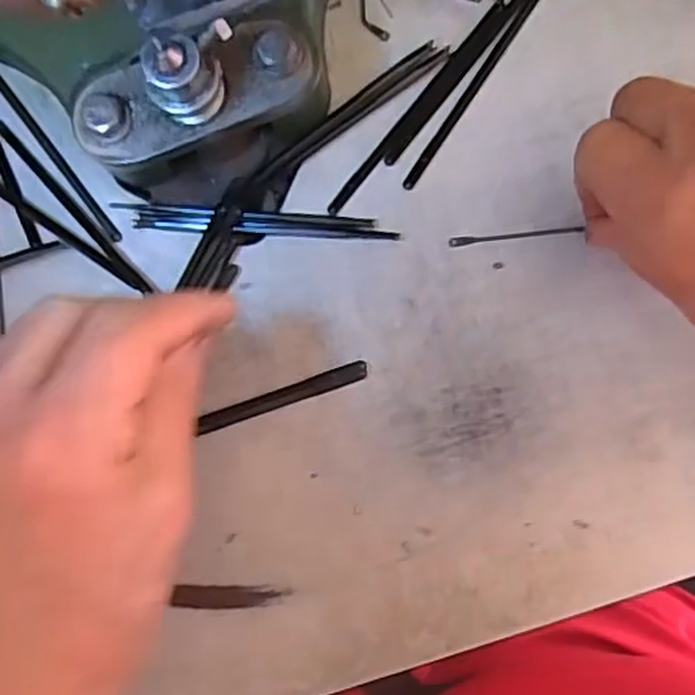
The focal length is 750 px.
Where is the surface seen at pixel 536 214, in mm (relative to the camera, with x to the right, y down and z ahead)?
(71, -48, 282)

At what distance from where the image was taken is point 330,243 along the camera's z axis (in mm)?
288

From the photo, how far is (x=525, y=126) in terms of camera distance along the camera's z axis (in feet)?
0.94

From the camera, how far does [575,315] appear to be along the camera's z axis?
0.28m

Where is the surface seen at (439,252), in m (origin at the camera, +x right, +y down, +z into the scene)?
(0.035, -0.034, 0.285)

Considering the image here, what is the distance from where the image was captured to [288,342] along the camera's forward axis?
0.942ft

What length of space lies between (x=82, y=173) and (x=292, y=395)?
0.12 meters

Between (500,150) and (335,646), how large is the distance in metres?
0.20

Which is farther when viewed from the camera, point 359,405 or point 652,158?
point 359,405

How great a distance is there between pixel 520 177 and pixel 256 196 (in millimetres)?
99

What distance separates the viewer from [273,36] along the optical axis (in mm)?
254

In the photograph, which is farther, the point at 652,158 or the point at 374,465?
the point at 374,465

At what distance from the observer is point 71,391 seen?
19.2cm

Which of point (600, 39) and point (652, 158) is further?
point (600, 39)

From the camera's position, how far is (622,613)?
341 mm

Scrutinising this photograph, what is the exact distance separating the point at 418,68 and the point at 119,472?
185mm

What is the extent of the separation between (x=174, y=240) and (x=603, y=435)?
0.582ft

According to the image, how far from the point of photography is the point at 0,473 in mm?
187

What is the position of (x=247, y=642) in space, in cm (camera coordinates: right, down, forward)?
(-3.8, 11.3, 27.7)

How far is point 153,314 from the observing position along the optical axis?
0.22 m

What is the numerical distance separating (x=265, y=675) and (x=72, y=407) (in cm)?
14.5
